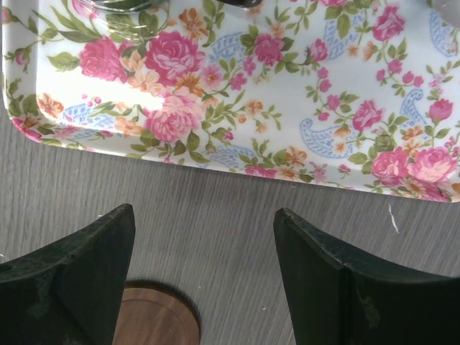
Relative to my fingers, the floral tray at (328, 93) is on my right.
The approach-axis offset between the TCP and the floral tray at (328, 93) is 3 inches.
